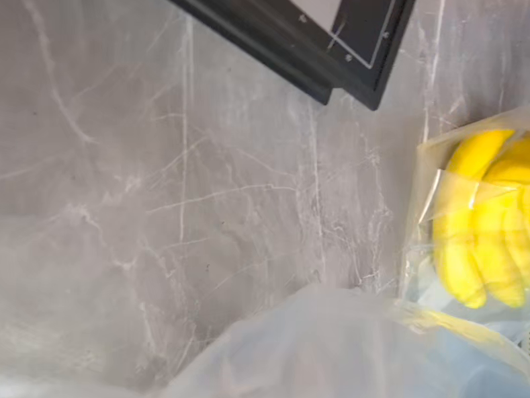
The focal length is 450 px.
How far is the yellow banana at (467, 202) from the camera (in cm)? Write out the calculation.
True size ≈ 13.3 cm
Edge pixels: (453, 295), (479, 133)
Size in pixels = √((479 - 453)² + (295 - 133)²) = 164 px
Depth = focal length × true size / size in pixels = 450 × 13.3 / 164 = 36.5 cm
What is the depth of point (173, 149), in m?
0.215
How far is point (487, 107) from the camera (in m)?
0.395
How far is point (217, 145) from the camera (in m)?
0.230
